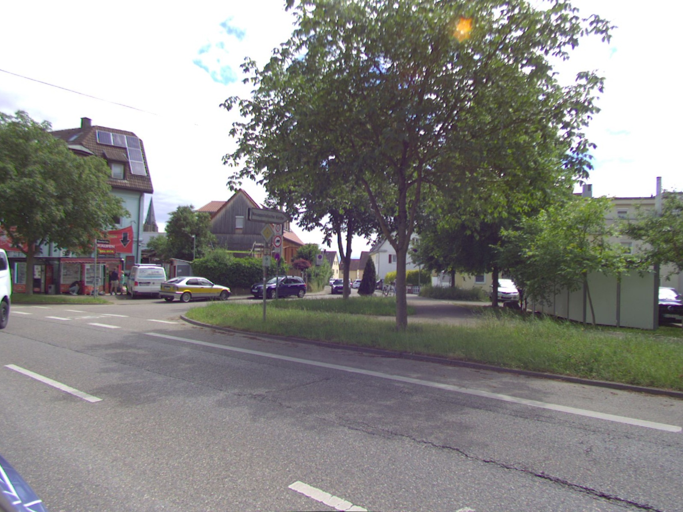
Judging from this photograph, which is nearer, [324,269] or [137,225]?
[137,225]

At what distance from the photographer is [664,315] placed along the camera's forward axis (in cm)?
1525

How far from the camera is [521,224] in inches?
705

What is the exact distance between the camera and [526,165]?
30.5ft

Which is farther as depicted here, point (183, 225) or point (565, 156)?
point (183, 225)

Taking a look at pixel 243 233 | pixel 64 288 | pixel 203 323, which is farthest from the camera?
pixel 243 233

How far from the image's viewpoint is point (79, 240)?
867 inches

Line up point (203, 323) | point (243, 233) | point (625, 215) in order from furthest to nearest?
1. point (243, 233)
2. point (625, 215)
3. point (203, 323)

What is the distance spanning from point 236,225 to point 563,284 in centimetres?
2905

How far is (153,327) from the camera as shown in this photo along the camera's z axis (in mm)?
12098

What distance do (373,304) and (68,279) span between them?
2068cm

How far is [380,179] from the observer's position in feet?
39.3

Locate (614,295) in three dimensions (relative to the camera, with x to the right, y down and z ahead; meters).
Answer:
(9.10, 1.28, 14.33)

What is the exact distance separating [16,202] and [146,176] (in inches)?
535

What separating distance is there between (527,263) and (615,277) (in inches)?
117

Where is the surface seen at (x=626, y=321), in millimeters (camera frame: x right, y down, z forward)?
(9329, 2100, 14096)

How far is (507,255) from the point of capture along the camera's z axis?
16.1m

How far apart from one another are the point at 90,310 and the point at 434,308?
1588 cm

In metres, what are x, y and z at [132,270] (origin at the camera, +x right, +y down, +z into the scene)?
(-13.24, 0.90, 26.75)

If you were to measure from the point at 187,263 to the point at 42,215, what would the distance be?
440 inches

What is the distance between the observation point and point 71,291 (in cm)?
2706

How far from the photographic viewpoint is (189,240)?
29783 millimetres

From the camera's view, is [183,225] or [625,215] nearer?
[625,215]
